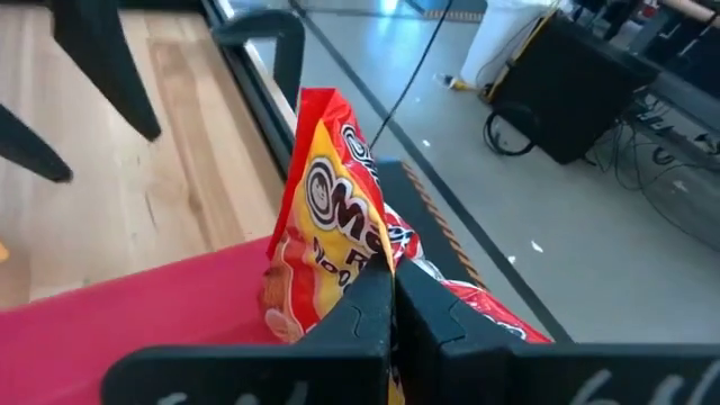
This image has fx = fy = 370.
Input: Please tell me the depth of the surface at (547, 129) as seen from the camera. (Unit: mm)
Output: approx. 1822mm
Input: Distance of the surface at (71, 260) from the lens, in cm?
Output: approx. 20.9cm
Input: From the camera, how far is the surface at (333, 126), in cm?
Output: approx. 11.3cm
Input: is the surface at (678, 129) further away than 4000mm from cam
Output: no
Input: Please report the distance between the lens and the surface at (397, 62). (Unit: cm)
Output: approx. 233.3cm
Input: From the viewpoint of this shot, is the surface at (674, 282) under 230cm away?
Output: yes
